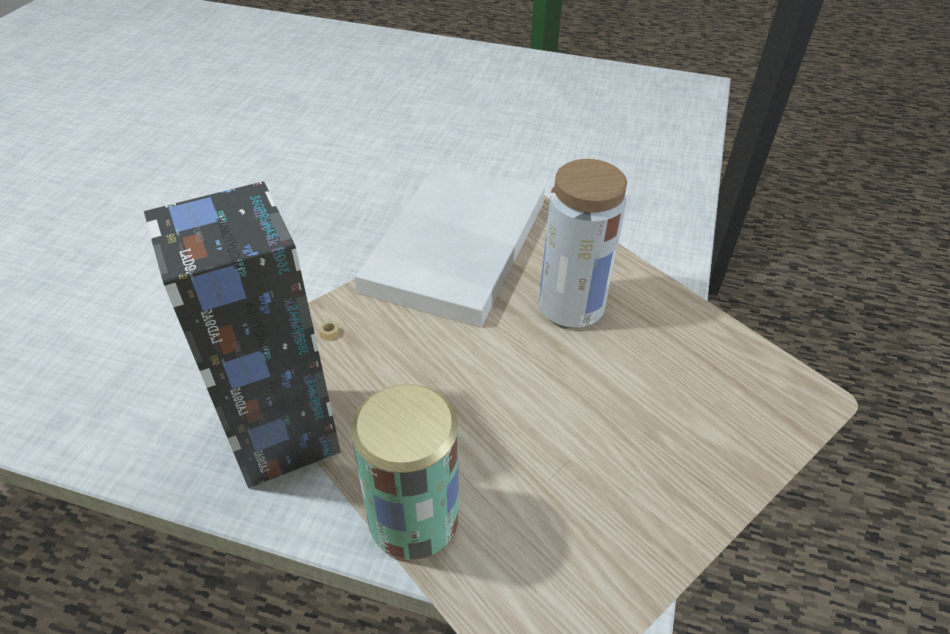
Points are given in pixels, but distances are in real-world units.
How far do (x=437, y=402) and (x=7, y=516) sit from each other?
150.8 cm

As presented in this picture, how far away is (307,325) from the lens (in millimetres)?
452

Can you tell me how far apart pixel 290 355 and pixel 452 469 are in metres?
0.130

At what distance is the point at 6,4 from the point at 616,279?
2.901m

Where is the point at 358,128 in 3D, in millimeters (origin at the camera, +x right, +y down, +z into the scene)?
(-150, -242, 901)

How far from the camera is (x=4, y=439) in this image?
0.565 meters

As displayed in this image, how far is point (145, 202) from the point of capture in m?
0.786

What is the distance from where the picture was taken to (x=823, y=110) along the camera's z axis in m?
2.779

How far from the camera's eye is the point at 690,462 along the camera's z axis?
0.558 m

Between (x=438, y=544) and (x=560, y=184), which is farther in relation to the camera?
(x=560, y=184)

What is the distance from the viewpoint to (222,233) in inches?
16.22

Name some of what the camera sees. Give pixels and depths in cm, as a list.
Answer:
- nut [327, 327]: 65.0 cm

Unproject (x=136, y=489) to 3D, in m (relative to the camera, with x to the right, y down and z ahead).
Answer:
(-0.257, 0.131, 0.535)

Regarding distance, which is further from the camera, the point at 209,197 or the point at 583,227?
the point at 583,227

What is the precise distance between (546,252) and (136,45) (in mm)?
799

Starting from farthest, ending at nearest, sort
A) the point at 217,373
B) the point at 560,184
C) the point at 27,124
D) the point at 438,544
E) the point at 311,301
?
the point at 27,124 → the point at 311,301 → the point at 560,184 → the point at 438,544 → the point at 217,373

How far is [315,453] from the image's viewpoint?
0.545 metres

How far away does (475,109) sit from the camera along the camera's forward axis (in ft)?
3.074
